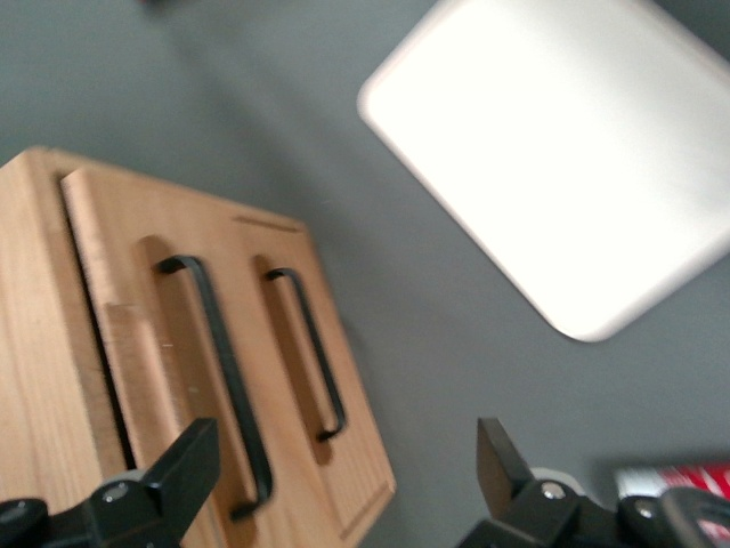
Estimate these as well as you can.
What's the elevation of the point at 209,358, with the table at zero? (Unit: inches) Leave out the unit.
10

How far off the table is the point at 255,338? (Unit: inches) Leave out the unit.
7

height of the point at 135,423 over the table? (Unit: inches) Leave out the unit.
13

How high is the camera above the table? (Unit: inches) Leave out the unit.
20

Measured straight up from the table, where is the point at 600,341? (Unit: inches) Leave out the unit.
0

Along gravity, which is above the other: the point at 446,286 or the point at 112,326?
point at 112,326

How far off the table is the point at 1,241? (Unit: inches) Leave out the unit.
13

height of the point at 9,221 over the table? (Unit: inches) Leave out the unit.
13

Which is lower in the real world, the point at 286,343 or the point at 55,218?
point at 286,343

